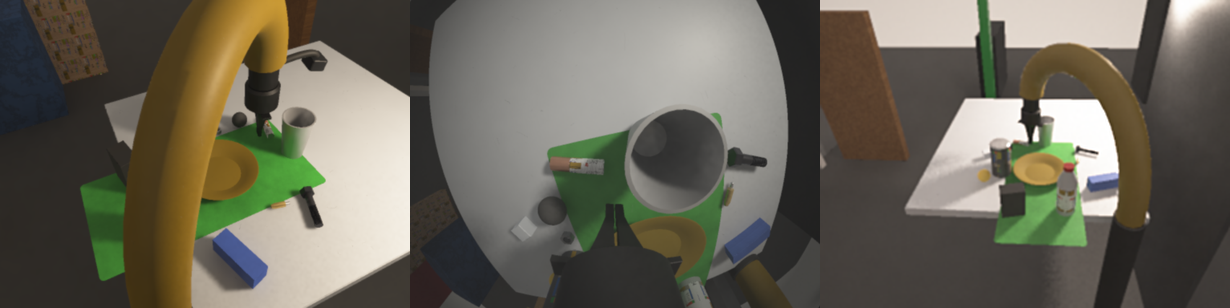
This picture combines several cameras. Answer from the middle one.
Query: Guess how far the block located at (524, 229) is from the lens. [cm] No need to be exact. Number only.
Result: 21
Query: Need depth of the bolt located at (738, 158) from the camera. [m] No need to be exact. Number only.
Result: 0.18
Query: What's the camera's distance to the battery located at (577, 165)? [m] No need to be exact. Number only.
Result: 0.19
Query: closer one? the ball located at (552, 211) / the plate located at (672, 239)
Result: ball
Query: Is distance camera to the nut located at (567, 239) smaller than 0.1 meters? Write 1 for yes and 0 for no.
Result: 0
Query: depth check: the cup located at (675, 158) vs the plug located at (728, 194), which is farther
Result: plug
